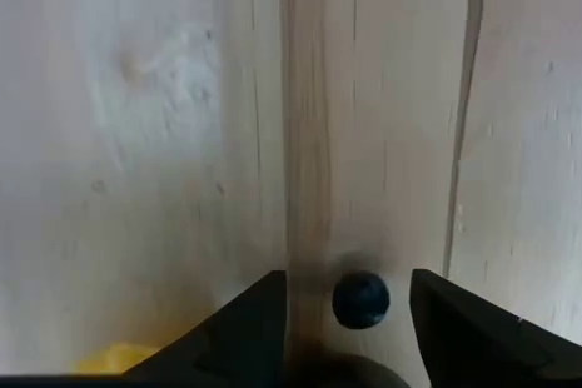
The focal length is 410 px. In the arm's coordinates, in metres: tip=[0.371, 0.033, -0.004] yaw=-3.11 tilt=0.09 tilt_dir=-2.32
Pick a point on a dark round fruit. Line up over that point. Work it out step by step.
Dark round fruit: at (361, 298)
Spot straight below the gripper: (357, 292)
Offset right in the picture ≈ 0.001 m
Offset up in the picture ≈ -0.001 m
Picture right, in the arm's axes = (cos(yaw), sin(yaw)) = (cos(-3.11), sin(-3.11)) = (-1.000, -0.032)
Picture up, in the arm's axes = (-sin(yaw), cos(yaw)) = (0.032, -1.000)
Move = offset right · picture right + offset up · picture up = 0.001 · (-1.000, -0.032) + (-0.001) · (0.032, -1.000) = (-0.001, 0.001) m
Goal = tip + move = (0.371, 0.033) + (-0.001, 0.001) = (0.370, 0.034) m
Length of the move = √((-0.001)² + 0.001²) = 0.001 m
Lined up before moving (within 0.02 m)? 0.001 < 0.02, so yes
